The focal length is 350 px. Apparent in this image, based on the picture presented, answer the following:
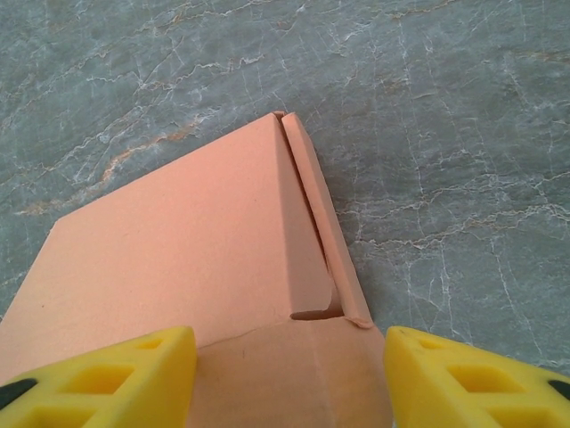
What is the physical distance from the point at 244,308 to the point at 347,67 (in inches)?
5.93

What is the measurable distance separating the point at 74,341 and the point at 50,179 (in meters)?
0.182

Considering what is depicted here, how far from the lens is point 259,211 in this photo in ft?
0.400

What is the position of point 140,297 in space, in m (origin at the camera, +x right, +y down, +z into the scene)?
(-0.055, 0.032, 0.129)

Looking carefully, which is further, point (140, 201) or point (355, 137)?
point (355, 137)

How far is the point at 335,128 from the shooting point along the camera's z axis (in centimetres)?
19.2

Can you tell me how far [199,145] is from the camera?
0.223 m

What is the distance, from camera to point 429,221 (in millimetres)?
168

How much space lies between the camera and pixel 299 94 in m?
0.203

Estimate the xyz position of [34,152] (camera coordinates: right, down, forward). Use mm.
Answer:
(-206, -48, 280)

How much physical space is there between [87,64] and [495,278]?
0.315 metres

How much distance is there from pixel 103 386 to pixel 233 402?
0.034 metres

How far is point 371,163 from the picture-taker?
182 mm

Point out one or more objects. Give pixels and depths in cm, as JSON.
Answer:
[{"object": "narrow side strip", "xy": [324, 232], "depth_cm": 13.1}]

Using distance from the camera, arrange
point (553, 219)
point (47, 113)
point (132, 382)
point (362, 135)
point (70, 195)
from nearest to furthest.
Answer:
point (132, 382) < point (553, 219) < point (362, 135) < point (70, 195) < point (47, 113)

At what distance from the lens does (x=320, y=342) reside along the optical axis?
94mm

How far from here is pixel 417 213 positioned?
0.559 feet

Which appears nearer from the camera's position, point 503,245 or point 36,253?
point 503,245
